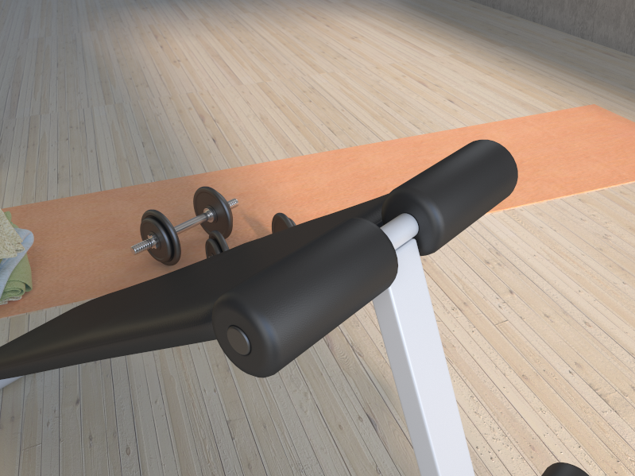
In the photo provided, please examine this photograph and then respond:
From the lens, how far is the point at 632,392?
1524 mm

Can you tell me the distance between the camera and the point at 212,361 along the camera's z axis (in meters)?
1.70

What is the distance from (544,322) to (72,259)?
138 cm

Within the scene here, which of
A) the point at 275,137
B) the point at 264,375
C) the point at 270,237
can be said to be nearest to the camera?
the point at 264,375

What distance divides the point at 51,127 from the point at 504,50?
96.8 inches

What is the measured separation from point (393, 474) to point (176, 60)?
3.29m

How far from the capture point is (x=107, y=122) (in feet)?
10.6

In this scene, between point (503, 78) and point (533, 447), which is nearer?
point (533, 447)

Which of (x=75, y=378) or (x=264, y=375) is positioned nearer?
(x=264, y=375)

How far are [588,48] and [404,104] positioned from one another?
1.37 meters

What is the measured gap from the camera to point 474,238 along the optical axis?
214cm

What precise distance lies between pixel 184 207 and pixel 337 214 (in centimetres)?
155

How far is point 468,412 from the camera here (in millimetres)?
1499

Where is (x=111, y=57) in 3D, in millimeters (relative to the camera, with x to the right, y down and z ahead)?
(-1251, -1097, 4278)

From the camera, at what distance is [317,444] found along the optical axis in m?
1.45

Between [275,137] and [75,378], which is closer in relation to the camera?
[75,378]

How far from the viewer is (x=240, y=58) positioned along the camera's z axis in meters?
4.11

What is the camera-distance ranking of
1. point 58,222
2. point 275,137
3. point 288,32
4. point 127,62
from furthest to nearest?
point 288,32, point 127,62, point 275,137, point 58,222

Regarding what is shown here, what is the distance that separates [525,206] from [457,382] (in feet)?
2.99

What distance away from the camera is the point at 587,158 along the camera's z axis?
260 cm

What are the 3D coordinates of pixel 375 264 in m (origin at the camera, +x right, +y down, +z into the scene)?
(0.05, 0.02, 0.67)

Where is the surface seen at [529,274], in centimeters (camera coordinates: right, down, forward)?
(59, 10, 195)

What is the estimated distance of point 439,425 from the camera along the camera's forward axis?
2.61 feet
